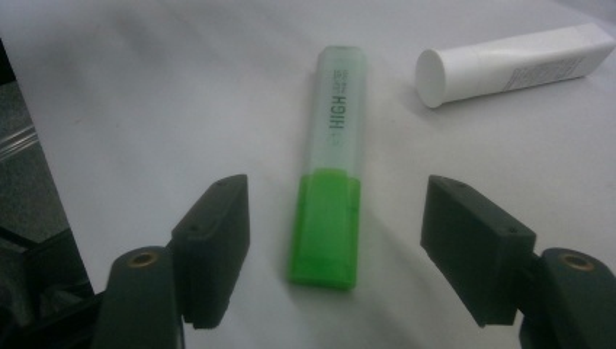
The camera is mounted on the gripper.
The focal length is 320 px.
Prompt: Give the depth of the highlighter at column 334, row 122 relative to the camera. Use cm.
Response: 13.5 cm

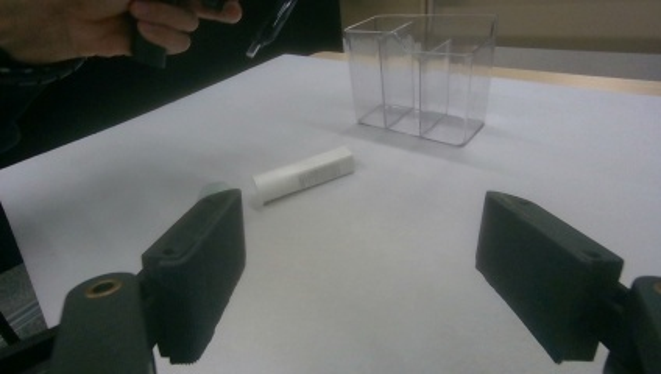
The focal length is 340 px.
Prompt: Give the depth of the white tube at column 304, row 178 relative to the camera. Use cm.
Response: 28.9 cm

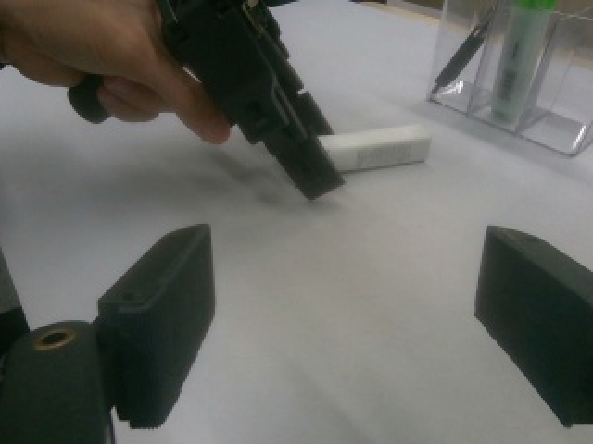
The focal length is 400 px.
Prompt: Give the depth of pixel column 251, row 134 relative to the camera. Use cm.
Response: 18.8 cm

